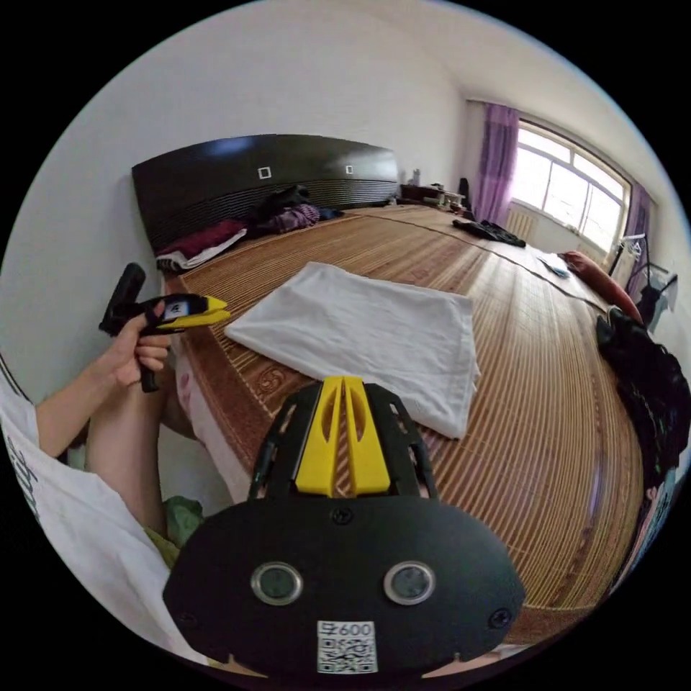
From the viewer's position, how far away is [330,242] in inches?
39.96

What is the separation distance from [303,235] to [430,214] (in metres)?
1.55

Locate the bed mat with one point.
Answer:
(547,432)

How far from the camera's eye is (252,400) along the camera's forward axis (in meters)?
0.38

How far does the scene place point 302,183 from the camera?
1609 mm

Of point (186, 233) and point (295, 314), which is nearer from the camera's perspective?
point (295, 314)

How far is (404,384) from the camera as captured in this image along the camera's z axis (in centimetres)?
39.0

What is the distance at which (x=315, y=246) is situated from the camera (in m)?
0.98

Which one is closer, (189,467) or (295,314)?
(295,314)

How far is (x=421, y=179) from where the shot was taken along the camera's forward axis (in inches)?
106.97

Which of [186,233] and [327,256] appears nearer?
[327,256]

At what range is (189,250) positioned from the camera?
2.759ft

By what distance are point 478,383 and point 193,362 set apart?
0.72 meters

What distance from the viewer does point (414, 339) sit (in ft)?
1.52

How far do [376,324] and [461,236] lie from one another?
1354 mm

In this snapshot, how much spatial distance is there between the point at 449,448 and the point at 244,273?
95.2cm

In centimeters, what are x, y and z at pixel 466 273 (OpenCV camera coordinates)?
(54.7, -37.5, 78.2)

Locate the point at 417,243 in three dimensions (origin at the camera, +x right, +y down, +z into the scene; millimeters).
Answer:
(416, -643, 1020)
